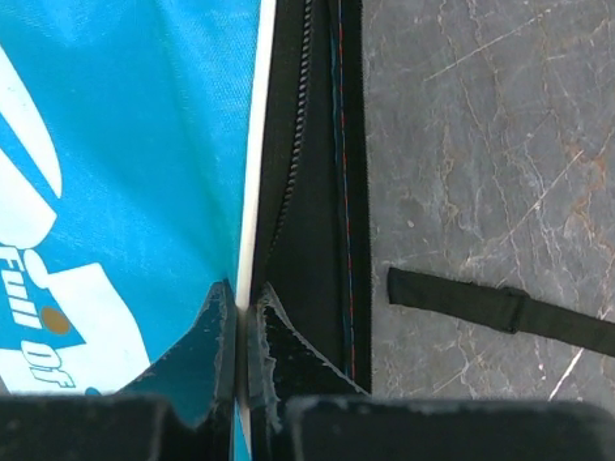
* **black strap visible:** Yes
